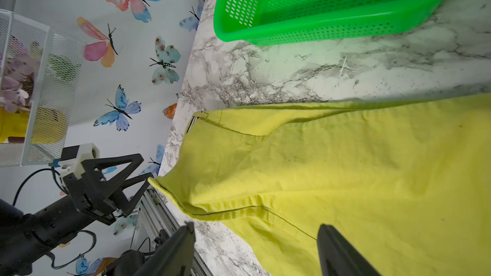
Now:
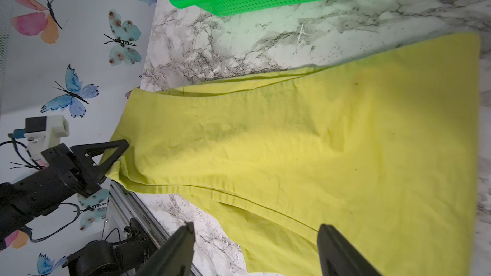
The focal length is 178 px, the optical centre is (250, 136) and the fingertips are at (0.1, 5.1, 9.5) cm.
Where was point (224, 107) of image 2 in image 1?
[274, 136]
